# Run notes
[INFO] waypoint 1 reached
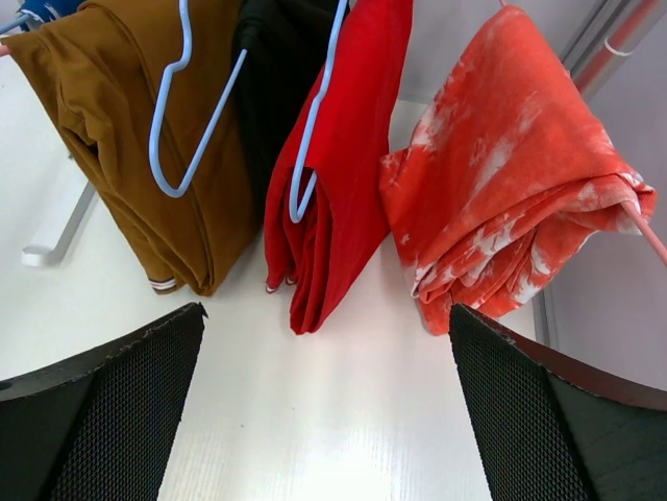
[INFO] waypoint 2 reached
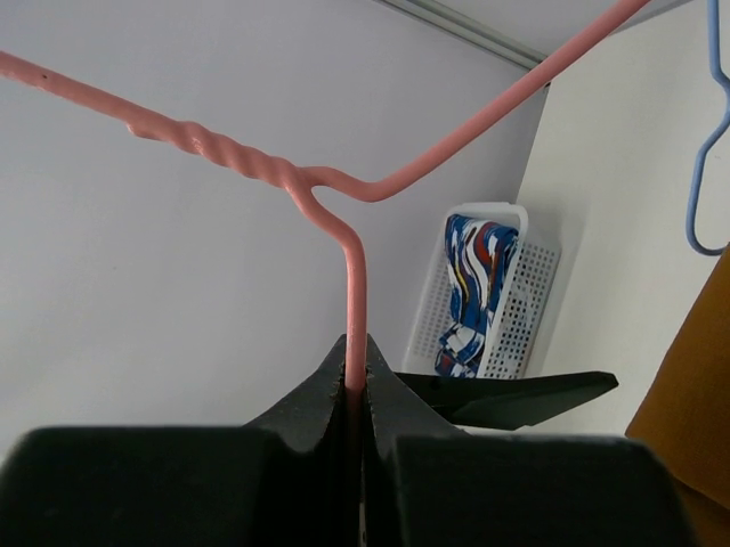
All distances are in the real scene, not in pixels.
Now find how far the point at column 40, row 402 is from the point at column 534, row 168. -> That's roughly 0.925 meters.
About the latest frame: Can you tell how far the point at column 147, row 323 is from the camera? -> That's 0.744 meters.
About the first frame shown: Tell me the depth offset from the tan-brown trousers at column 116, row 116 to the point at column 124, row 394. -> -0.156 meters, approximately.
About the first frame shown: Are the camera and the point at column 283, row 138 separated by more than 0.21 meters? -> Yes
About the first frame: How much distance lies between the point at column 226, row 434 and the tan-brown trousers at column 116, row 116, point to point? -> Approximately 0.312 meters.
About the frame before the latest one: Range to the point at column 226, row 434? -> Maybe 0.409 meters.
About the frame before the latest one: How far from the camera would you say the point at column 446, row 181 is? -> Roughly 0.413 meters from the viewpoint.
